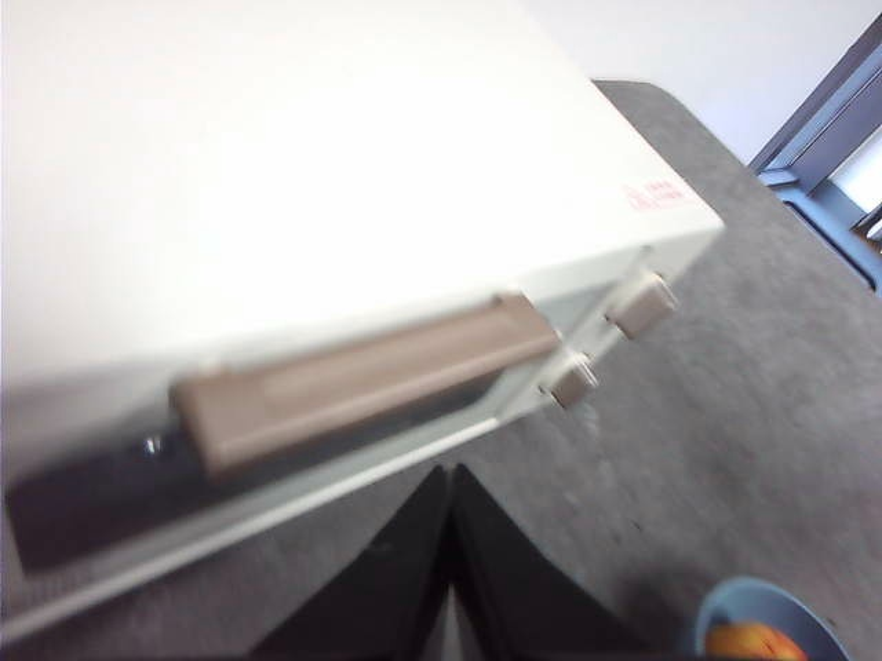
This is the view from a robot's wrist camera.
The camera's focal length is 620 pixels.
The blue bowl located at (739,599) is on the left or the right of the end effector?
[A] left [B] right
[B]
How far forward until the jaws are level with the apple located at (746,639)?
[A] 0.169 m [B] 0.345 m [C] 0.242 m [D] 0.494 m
[A]
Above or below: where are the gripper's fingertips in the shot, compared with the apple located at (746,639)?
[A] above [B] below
[A]
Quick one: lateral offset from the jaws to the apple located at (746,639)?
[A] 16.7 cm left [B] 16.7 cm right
[B]
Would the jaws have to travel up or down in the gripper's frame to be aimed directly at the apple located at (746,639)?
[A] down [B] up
[A]
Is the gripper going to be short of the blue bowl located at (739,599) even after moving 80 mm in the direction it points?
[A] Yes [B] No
[A]
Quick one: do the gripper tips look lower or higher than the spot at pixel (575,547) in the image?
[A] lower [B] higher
[B]
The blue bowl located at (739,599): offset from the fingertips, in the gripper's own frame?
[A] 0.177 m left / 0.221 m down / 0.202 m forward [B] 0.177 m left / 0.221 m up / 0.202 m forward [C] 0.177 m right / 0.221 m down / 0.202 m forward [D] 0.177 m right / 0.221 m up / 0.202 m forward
[C]
